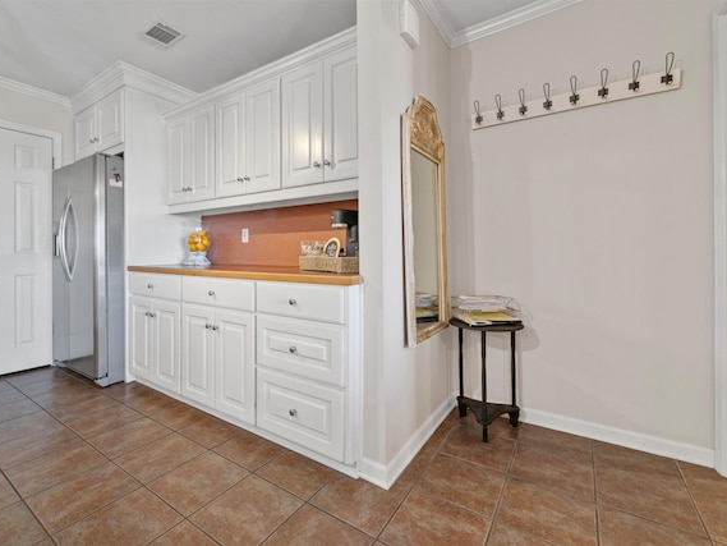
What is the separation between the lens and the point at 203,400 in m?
2.31

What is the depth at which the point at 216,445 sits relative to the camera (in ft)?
6.49

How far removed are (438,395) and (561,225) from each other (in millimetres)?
1227

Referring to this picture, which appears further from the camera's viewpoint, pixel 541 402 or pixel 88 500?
pixel 541 402

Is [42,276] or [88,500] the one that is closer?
[88,500]

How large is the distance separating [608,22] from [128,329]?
3.73 m

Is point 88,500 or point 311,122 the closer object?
point 88,500

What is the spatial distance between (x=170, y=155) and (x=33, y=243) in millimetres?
1480

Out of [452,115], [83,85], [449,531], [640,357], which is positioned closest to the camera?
[449,531]

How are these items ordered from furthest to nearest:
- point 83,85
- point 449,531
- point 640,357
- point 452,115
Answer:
point 83,85 → point 452,115 → point 640,357 → point 449,531

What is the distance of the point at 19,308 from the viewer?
3.08 meters

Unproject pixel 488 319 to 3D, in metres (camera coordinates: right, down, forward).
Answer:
(0.69, 0.25, 2.08)

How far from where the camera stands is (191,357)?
238 centimetres

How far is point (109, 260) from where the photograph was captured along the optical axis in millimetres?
2771

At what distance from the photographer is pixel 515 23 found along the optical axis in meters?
2.21

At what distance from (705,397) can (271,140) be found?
276 cm

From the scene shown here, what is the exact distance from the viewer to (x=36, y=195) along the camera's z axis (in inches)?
124

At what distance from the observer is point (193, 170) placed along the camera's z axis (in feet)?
9.51

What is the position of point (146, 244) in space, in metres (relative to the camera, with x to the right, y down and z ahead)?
(-1.81, -0.23, 3.01)

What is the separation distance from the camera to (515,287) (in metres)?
2.30

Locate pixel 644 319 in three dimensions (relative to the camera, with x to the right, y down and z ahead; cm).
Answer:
(145, 24, 198)

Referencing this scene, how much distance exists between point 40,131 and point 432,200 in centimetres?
351

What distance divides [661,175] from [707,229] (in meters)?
0.33
